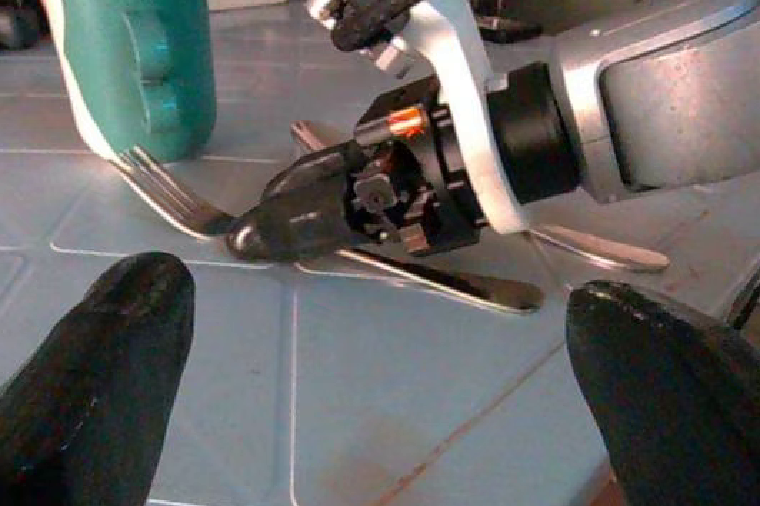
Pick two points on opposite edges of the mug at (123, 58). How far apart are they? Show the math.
Actual span ≈ 7.1 cm
Edges: (62, 64), (210, 51)
Apparent span = √((210 − 62)² + (64 − 51)²) = 149 px
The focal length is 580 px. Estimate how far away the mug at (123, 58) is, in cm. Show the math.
Distance = focal length × actual span ÷ apparent span = 580 × 7.1 ÷ 149 = 27.6 cm
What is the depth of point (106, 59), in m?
0.27
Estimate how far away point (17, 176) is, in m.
0.31
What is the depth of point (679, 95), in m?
0.15
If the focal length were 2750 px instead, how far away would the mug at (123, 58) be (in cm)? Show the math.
Distance = focal length × actual span ÷ apparent span = 2750 × 7.1 ÷ 149 = 131.0 cm
